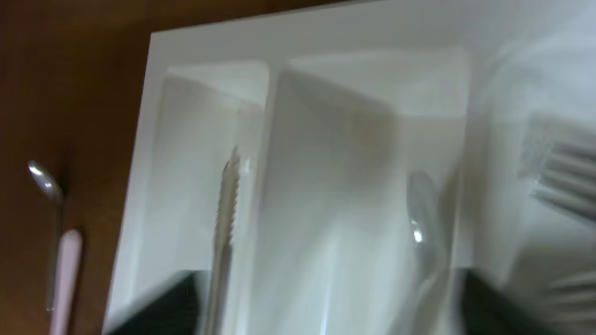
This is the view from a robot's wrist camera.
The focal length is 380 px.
Operator: which way must the metal spoon near (50, 188) travel sideways to end up centred in the photo?
Robot: right
Operator: The white utensil handle near (70, 243): move left or right to align with the gripper?
Robot: right
Operator: If you start at the white utensil handle near (70, 243) and move toward the metal spoon near (50, 188) in the picture, do you go down or up?
Robot: up
